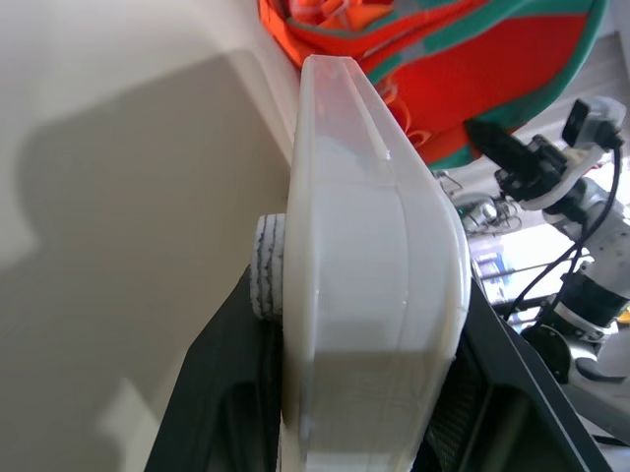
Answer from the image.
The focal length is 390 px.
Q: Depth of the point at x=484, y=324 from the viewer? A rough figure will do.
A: 7 centimetres
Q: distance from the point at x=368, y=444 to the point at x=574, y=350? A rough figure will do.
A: 43 centimetres
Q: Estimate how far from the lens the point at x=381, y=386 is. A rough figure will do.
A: 6 centimetres
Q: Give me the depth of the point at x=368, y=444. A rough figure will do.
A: 7 centimetres
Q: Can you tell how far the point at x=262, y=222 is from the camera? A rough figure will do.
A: 7 centimetres
